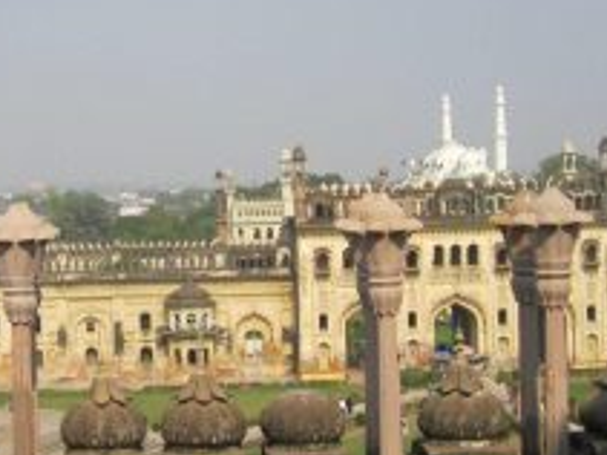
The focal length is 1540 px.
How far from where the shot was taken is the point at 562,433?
369 inches

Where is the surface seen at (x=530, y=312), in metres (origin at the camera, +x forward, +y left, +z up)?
(9.85, -1.39, -0.53)

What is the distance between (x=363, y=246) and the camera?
938cm

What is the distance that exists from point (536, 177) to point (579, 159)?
13.0 meters

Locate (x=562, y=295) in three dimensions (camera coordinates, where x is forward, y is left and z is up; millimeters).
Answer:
(9480, -1526, -403)

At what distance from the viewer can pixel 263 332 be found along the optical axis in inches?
2227

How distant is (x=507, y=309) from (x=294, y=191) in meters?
9.47

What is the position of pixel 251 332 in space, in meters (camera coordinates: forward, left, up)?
(56.61, 1.91, -3.84)

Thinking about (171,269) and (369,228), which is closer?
(369,228)

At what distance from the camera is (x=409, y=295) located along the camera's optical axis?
2182 inches

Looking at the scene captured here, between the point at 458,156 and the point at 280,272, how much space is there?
24574mm

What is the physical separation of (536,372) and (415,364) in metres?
43.2

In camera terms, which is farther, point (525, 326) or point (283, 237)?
point (283, 237)

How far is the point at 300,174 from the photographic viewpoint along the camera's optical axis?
6257 centimetres

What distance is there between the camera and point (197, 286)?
5556cm

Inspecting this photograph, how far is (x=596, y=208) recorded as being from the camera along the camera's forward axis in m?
58.6

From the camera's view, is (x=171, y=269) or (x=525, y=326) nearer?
(x=525, y=326)

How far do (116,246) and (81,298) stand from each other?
2.71 metres

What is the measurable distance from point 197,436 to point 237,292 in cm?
4739

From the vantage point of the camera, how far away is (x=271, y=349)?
185ft

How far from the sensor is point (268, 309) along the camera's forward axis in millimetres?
56531
